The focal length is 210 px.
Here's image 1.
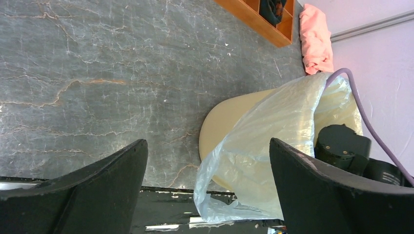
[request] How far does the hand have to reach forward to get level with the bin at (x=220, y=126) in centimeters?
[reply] 16.4 cm more.
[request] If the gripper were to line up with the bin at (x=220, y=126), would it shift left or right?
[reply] I'm going with right.
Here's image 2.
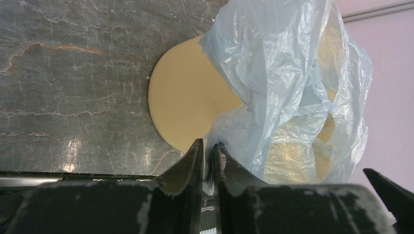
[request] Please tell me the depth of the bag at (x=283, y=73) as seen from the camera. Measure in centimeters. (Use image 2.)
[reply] The camera is 14.0 cm from the bag at (x=283, y=73).
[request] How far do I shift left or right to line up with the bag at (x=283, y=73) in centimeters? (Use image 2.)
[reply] 5.1 cm right.
